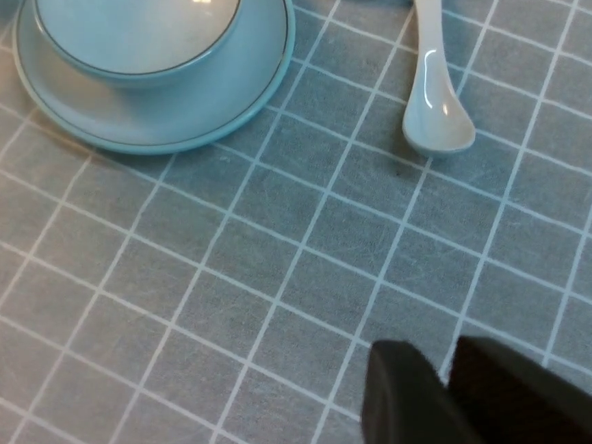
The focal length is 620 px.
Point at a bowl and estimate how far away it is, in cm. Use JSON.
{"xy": [134, 22], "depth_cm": 37.2}
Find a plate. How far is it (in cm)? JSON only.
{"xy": [161, 119], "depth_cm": 39.0}
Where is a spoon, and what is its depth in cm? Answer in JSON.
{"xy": [438, 126], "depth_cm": 38.0}
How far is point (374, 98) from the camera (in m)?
0.40
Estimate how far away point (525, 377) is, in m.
0.10
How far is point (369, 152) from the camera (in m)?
0.39
